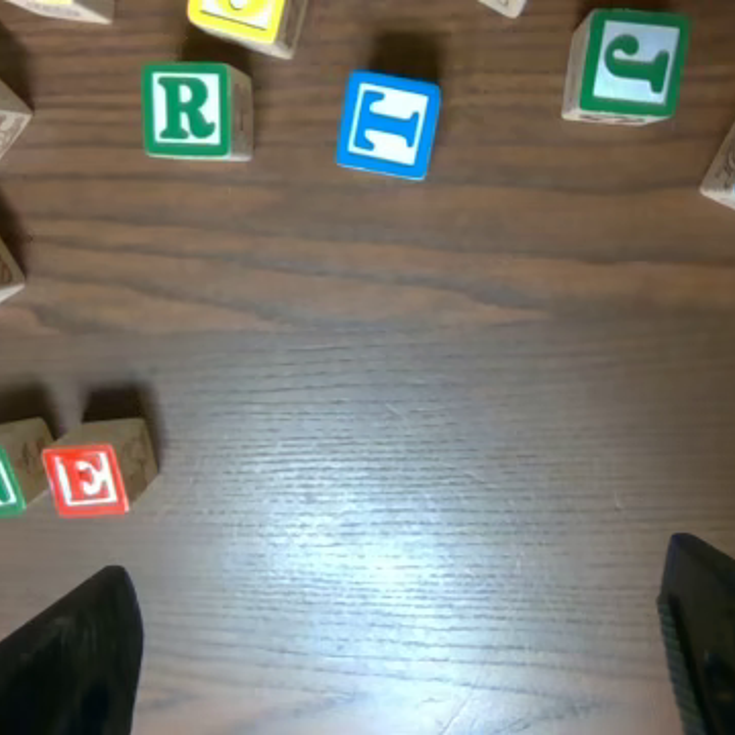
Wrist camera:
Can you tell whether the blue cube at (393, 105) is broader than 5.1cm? No.
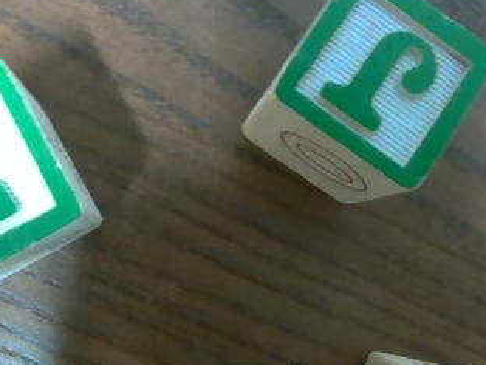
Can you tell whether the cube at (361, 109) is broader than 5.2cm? No.
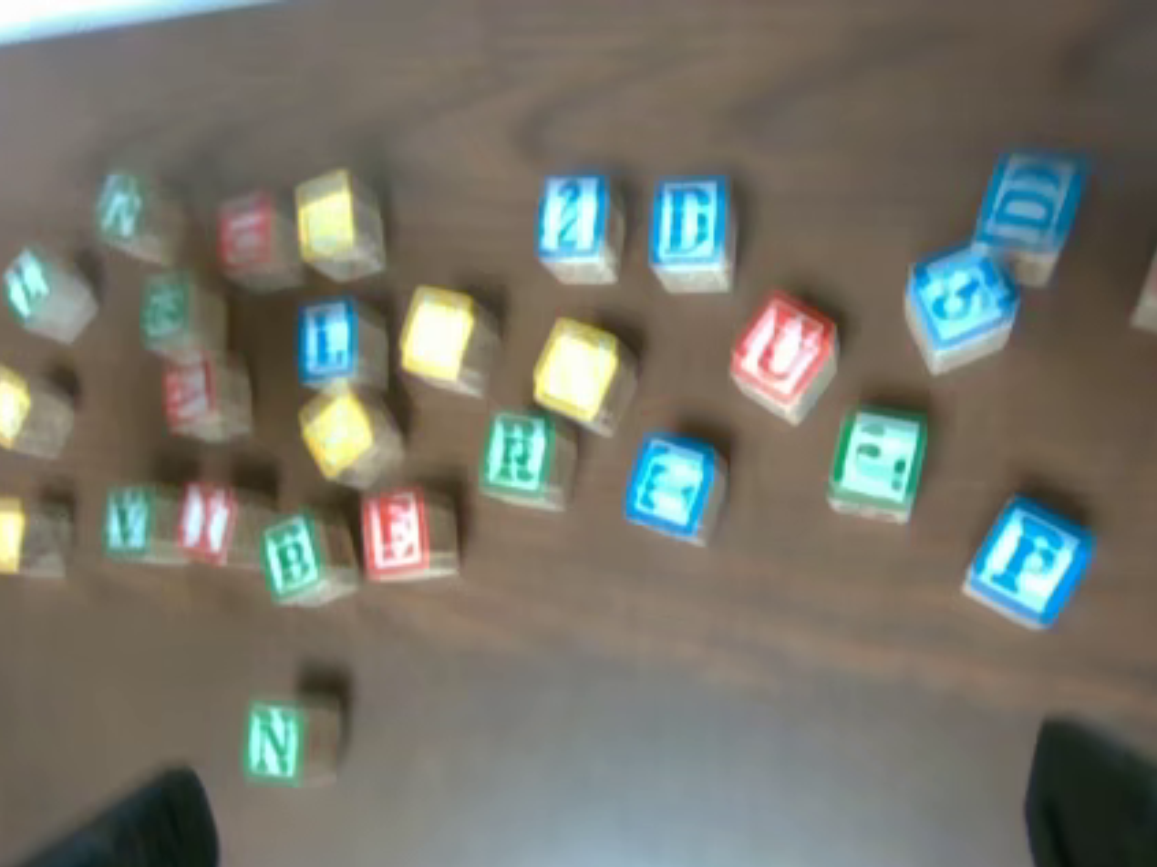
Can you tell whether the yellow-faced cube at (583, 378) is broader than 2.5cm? Yes.
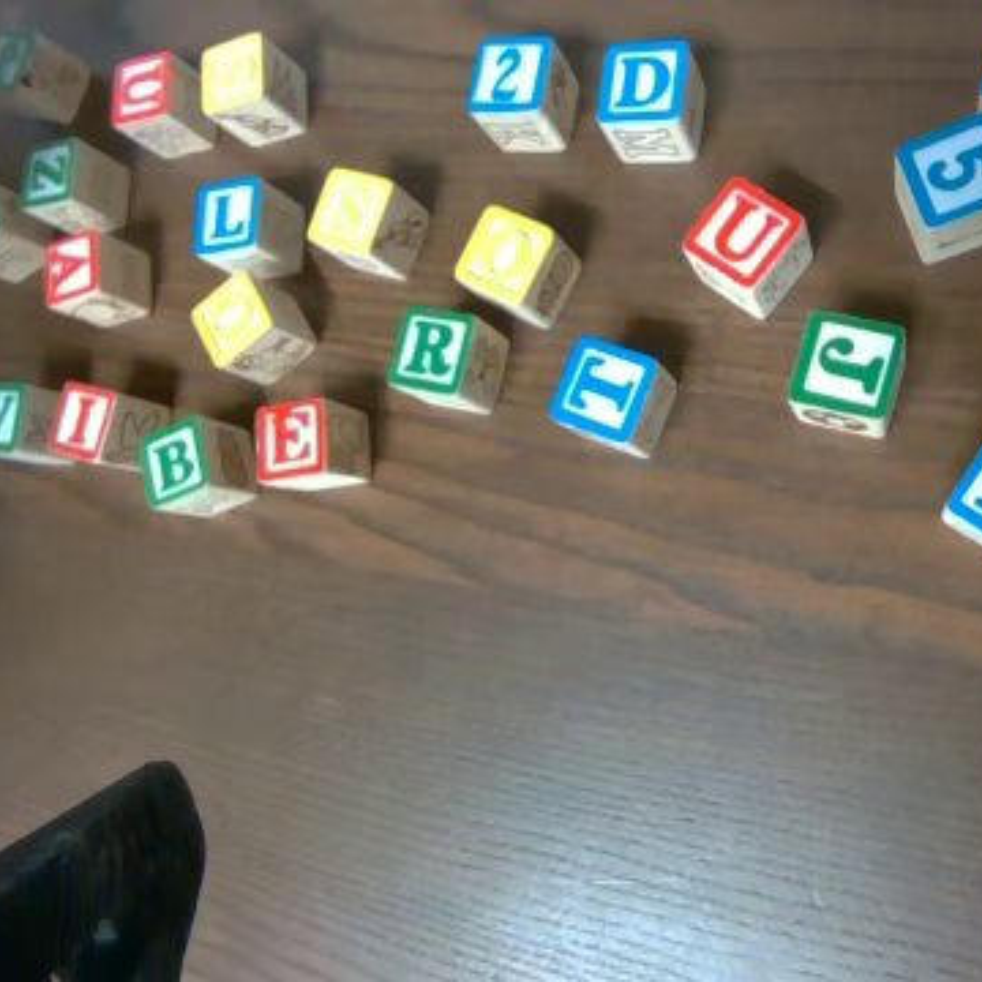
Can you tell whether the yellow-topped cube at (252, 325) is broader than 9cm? No.
